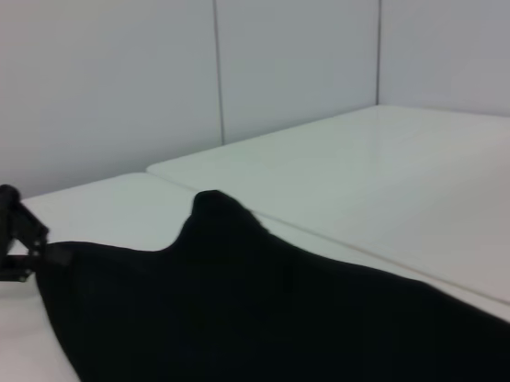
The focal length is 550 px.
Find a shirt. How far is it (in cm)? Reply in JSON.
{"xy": [272, 318], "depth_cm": 40.8}
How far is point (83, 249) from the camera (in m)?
0.52
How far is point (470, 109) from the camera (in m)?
1.01
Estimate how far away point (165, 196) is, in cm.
69.9
